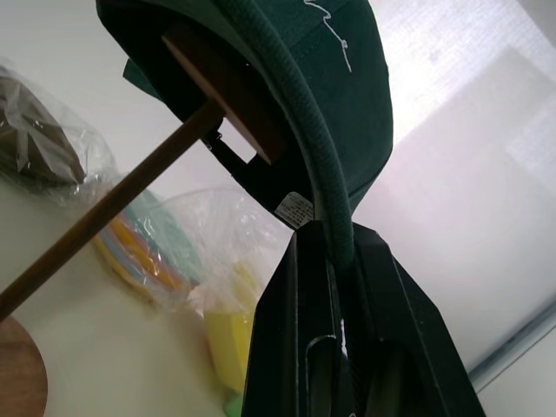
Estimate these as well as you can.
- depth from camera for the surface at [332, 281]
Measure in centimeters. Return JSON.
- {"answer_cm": 6.9}
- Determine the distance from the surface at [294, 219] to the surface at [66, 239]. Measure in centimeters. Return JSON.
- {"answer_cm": 12.3}
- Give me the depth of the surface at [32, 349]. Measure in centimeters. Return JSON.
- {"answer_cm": 23.9}
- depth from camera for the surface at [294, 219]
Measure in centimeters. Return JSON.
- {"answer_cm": 16.9}
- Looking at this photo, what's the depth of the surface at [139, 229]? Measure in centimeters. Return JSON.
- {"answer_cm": 42.9}
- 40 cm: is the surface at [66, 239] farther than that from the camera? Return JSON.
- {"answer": false}
